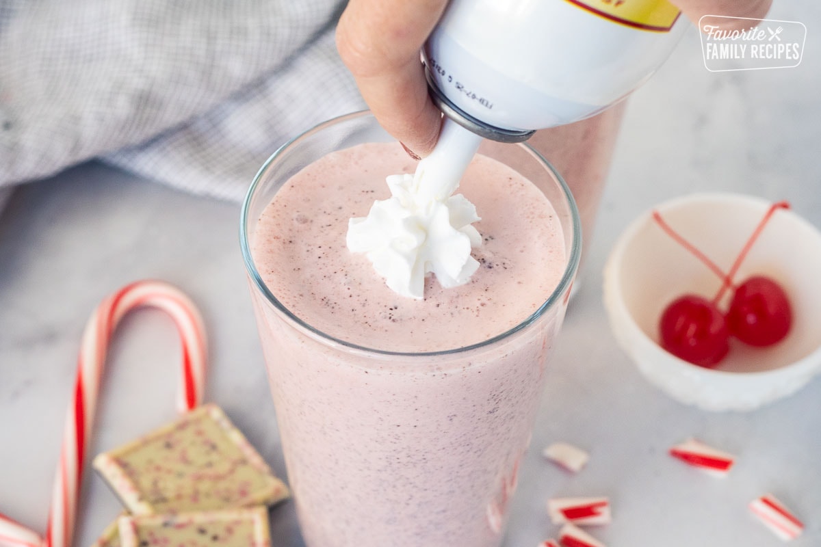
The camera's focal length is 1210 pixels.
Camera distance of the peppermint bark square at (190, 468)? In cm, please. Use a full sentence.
The estimated depth of the peppermint bark square at (190, 468) from the camera is 38.3 centimeters.
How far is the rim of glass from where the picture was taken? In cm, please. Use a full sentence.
Along the camera's viewing axis, the rim of glass is 26.5 centimeters out.
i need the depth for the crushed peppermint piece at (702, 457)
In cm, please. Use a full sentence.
The depth of the crushed peppermint piece at (702, 457) is 39.6 centimeters.
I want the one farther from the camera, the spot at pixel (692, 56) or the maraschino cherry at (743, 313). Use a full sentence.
Of the spot at pixel (692, 56) and the maraschino cherry at (743, 313), the one with the larger depth is the spot at pixel (692, 56).
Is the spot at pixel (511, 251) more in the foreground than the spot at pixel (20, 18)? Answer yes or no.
yes
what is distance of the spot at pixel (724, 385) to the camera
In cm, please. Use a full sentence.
The camera depth at the spot at pixel (724, 385) is 38.8 centimeters.
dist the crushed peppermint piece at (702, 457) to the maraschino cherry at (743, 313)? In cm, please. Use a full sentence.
From the crushed peppermint piece at (702, 457) to the maraschino cherry at (743, 313) it is 5.2 centimeters.
